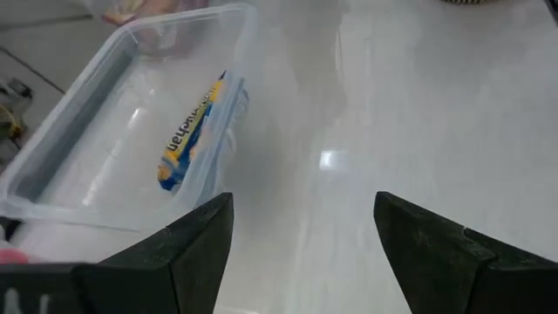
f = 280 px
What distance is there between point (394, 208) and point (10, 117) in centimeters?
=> 303
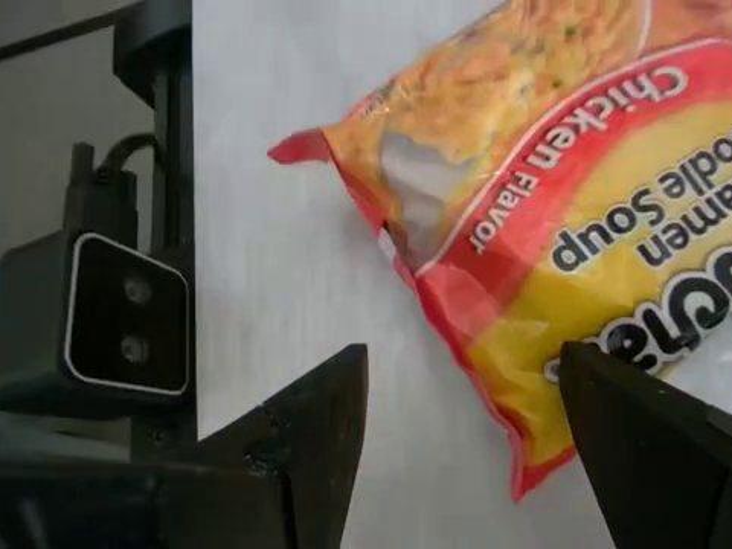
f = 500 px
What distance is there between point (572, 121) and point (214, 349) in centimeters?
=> 13
